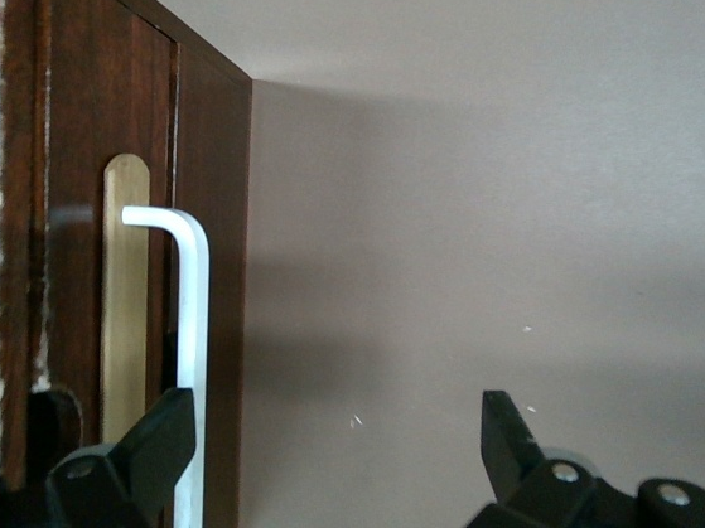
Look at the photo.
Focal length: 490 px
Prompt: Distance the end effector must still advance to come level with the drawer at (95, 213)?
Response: around 2.2 centimeters

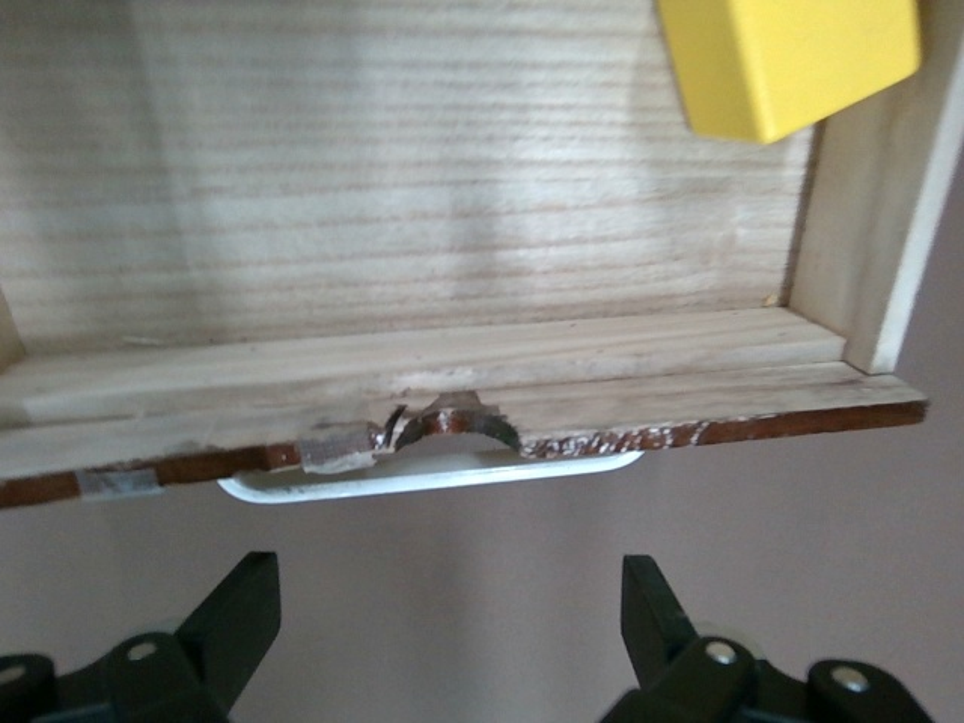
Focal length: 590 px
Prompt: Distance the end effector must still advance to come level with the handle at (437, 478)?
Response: around 5.8 centimeters

